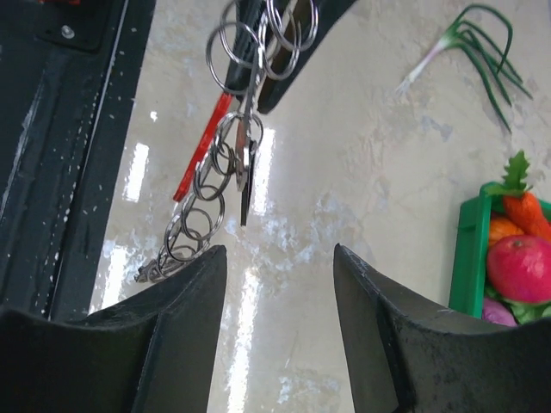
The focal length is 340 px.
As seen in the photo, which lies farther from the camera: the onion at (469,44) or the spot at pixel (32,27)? the onion at (469,44)
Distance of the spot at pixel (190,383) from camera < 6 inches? yes
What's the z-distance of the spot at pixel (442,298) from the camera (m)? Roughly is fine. 0.47 metres
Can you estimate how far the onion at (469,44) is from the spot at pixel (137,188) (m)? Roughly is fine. 0.58 metres
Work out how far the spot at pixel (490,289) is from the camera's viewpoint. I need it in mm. 433 millimetres
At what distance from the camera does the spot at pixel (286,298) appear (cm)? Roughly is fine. 42 centimetres
